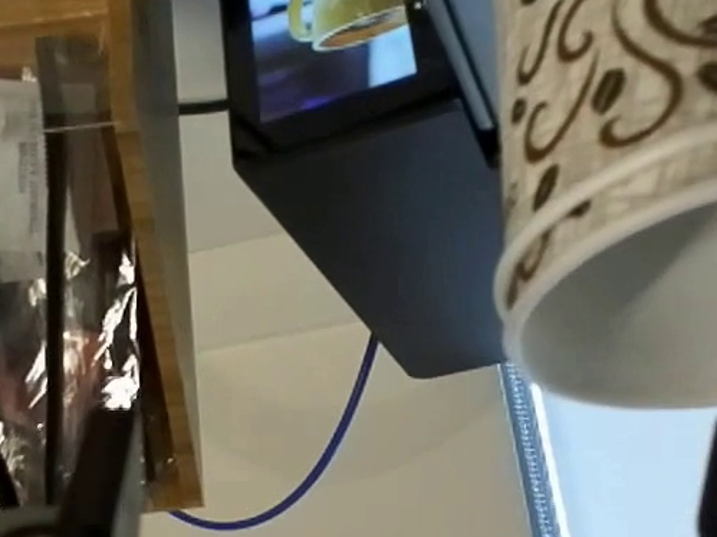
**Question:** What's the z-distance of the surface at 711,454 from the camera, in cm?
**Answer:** The distance between the camera and the surface at 711,454 comes out to 16.4 centimeters.

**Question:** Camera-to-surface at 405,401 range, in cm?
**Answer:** The distance between the lens and the surface at 405,401 is 97.9 centimeters.

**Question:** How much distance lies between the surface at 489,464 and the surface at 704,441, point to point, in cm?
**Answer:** The surface at 489,464 and the surface at 704,441 sit about 18.8 centimeters from each other.

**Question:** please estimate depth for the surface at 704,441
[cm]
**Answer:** The surface at 704,441 appears at a camera distance of 96.2 centimeters.

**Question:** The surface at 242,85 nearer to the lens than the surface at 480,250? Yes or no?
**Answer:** yes

